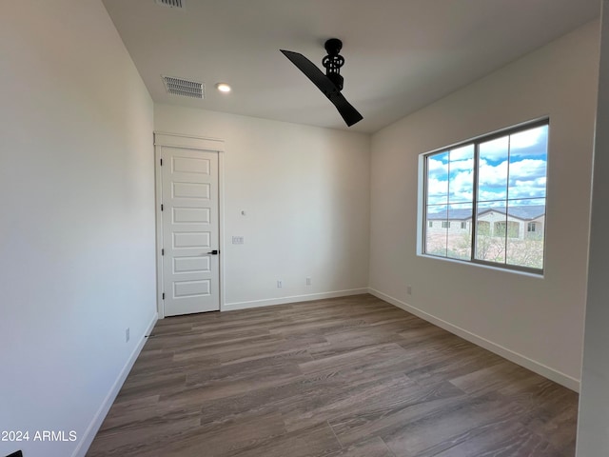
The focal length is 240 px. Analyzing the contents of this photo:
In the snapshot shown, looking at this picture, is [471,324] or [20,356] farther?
[471,324]

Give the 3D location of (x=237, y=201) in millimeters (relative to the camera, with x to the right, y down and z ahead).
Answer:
(-1018, -412, 3717)

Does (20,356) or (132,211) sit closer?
(20,356)

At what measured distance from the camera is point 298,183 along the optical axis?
4.05 m

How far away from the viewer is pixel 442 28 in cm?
197

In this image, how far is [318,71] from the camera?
1.89 m

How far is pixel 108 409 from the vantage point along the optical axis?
5.76 ft

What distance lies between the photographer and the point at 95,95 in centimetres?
168

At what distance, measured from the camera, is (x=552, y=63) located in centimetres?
210

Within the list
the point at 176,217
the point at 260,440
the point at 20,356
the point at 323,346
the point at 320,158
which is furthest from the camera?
the point at 320,158

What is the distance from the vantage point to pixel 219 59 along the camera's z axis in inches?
94.7

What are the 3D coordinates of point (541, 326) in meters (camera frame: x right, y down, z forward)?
(2.13, 0.87, 2.20)

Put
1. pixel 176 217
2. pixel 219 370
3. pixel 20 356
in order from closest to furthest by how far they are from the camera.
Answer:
1. pixel 20 356
2. pixel 219 370
3. pixel 176 217

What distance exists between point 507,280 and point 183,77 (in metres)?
4.04

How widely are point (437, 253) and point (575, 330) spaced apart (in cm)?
153

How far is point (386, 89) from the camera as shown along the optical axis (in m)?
2.94

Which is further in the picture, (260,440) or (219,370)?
(219,370)

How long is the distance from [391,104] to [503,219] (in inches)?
77.2

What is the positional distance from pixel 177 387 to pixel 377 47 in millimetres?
3408

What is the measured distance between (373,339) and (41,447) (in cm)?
266

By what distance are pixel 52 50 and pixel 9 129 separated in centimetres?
59

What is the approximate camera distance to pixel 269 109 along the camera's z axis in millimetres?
3492

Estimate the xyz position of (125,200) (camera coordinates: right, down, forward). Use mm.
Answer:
(-1619, -253, 2211)
